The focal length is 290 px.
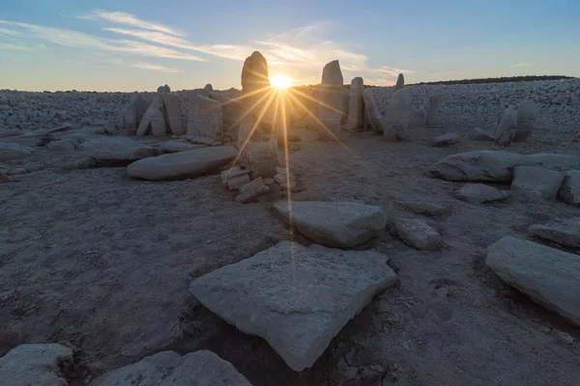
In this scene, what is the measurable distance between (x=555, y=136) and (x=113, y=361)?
10.4m

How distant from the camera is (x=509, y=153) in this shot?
5.21 metres

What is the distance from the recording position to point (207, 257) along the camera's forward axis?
8.95 ft

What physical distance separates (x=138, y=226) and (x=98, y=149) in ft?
11.4

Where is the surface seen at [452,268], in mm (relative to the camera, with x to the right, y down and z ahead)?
(1410, 657, 2543)

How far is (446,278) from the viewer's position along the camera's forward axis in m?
2.42

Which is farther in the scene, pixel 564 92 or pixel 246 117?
pixel 564 92

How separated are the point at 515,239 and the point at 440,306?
109 centimetres

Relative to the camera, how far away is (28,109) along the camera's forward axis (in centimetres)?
1428

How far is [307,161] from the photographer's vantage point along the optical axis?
6145 mm

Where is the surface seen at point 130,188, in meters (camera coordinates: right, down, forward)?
(-2.50, -0.07, 4.59)

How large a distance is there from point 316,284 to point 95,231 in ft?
8.67

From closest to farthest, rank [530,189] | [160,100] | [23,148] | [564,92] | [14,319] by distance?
1. [14,319]
2. [530,189]
3. [23,148]
4. [160,100]
5. [564,92]

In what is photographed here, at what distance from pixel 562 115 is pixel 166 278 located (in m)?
13.7

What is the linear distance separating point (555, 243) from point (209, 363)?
3348mm

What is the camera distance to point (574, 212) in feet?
12.0

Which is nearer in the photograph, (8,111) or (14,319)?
(14,319)

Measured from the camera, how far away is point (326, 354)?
1750 millimetres

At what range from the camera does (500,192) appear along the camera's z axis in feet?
13.4

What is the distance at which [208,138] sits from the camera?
7938mm

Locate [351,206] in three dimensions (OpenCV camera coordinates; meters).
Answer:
(0.66, 0.15, 3.15)

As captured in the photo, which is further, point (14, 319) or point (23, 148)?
point (23, 148)

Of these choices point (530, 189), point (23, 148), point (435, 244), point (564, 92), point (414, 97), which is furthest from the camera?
point (414, 97)
